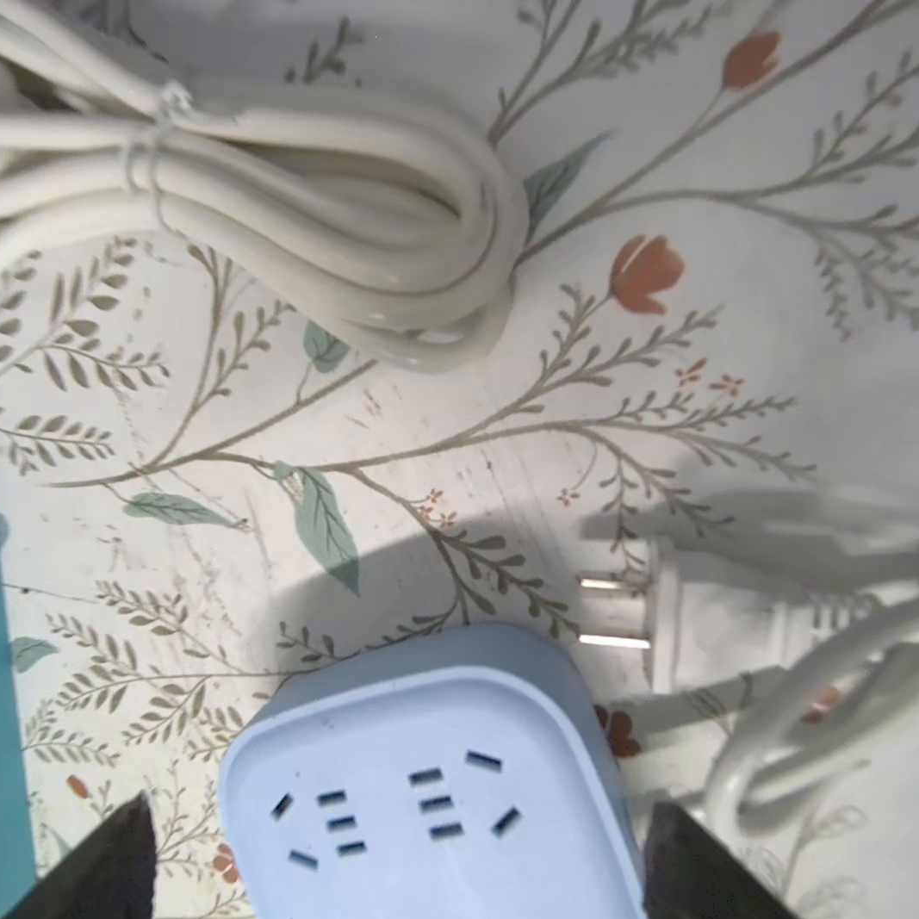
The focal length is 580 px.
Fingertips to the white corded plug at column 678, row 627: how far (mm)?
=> around 72 millimetres
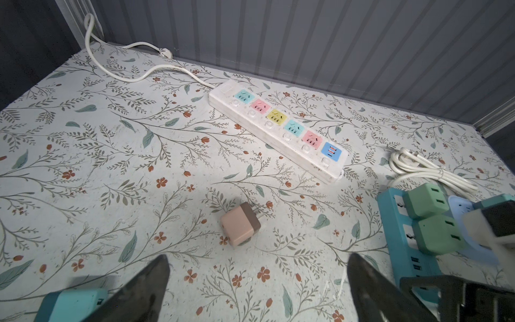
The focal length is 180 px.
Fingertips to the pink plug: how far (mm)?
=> around 154 millimetres
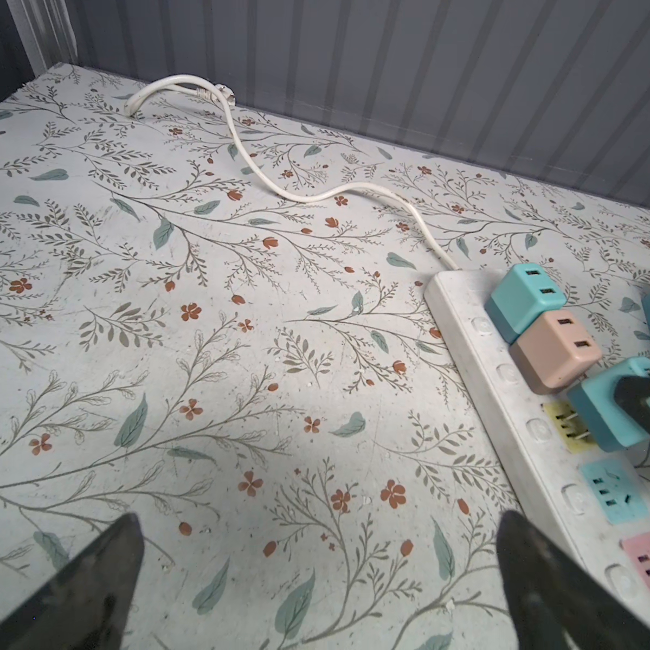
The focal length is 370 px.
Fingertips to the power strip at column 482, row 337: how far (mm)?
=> around 241 millimetres
